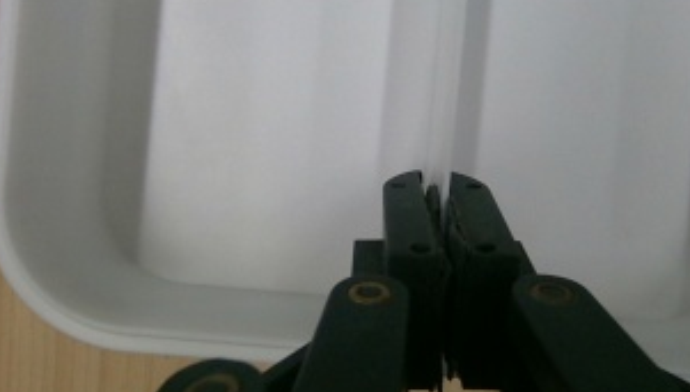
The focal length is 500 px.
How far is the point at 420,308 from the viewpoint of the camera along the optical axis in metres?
0.080

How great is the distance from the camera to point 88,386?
34.4 centimetres

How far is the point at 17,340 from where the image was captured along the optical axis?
352mm

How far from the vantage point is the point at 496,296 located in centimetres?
7.9

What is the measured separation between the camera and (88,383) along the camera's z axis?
344 mm

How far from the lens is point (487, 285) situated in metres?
0.079
